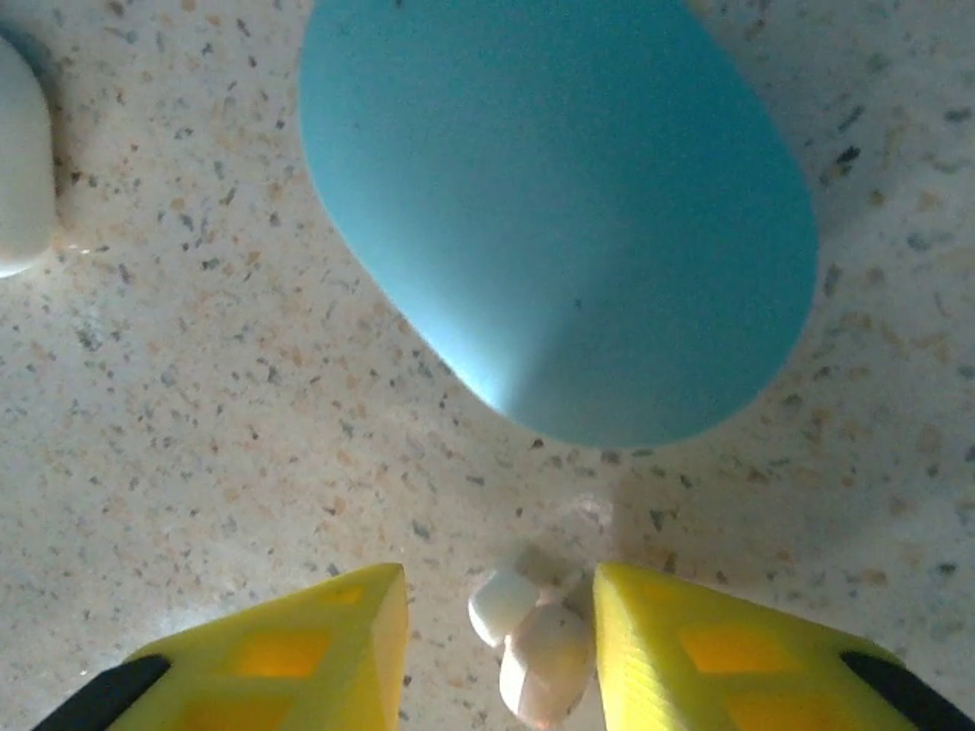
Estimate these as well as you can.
Is the closed pale blue case at pixel (564, 212) out of reach for the gripper fingertips if they can only go 10 cm in a straight line?
1) Yes 2) No
2)
To narrow the gap to the pink-and-white earbud at pixel (546, 655), which vertical direction should the gripper move in the picture?
1) down 2) up
1)
